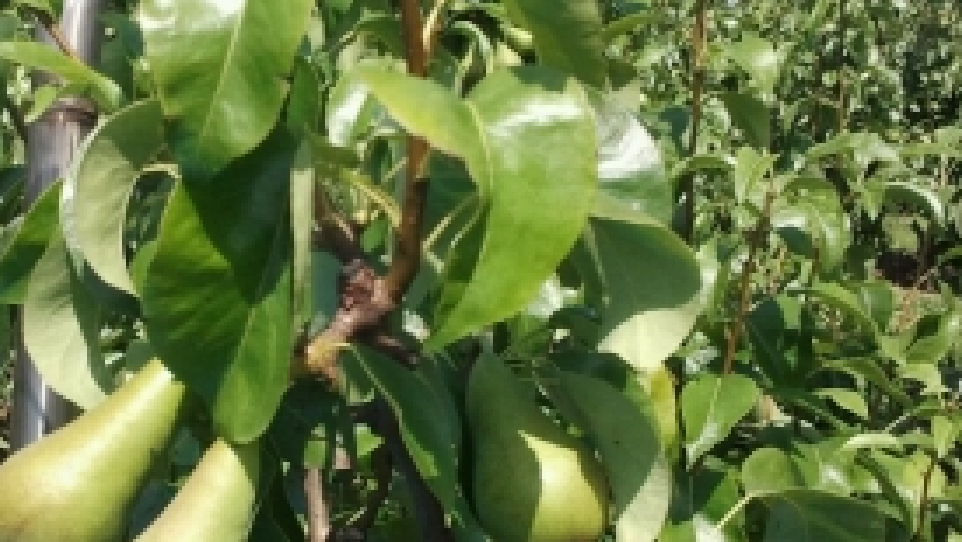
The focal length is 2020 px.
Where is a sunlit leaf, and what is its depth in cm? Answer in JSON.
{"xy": [229, 288], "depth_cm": 65.7}
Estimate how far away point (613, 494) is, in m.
0.751
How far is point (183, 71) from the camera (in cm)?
61.3
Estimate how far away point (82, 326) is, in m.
0.785
